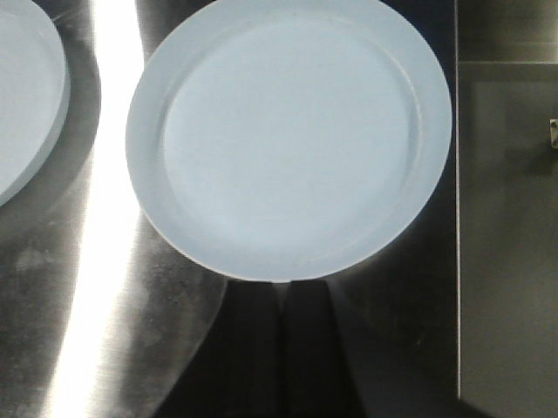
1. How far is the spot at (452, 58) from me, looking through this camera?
That's 27 centimetres.
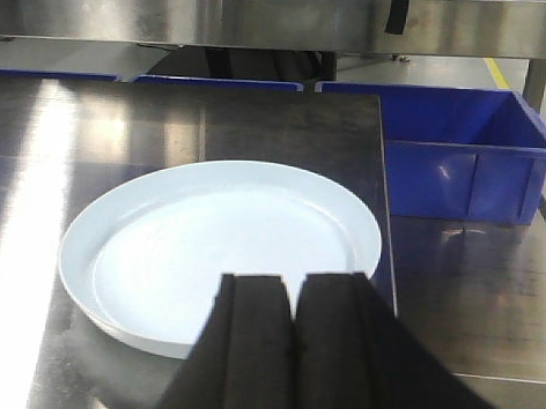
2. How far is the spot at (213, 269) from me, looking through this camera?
That's 34 centimetres.
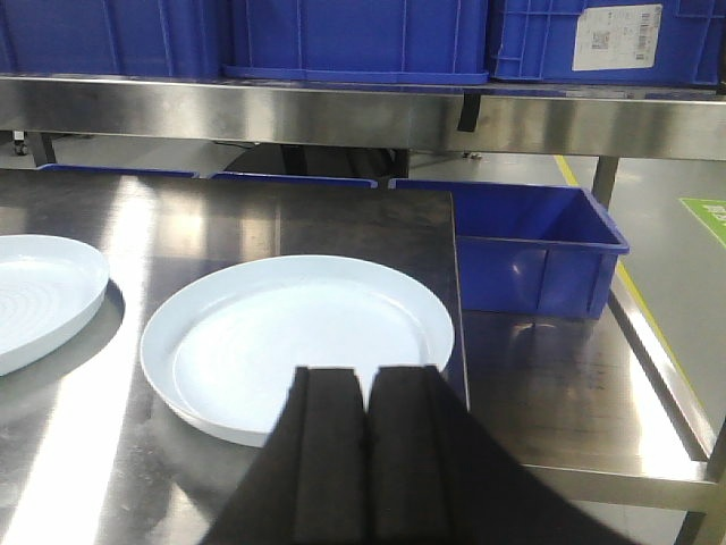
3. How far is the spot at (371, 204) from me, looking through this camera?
That's 57 centimetres.
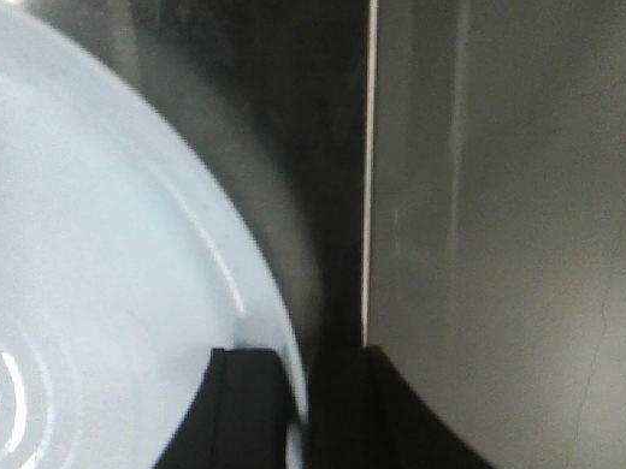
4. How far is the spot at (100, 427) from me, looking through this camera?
That's 12 centimetres.
